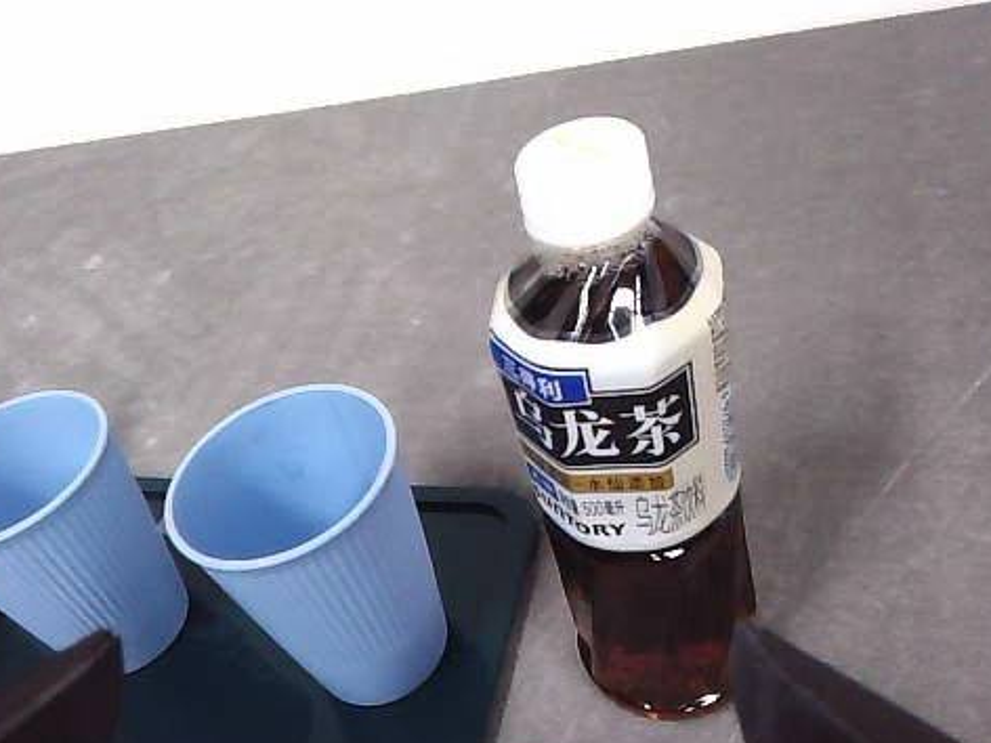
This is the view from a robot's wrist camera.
Question: Suppose the tray at (x=229, y=737) gets bumped rightward in the photo. Does that move it toward the centre?
Answer: Yes.

Question: To push the tray at (x=229, y=737) out of the shot without it ever being centred, should the camera turn right or left?
Answer: Right.

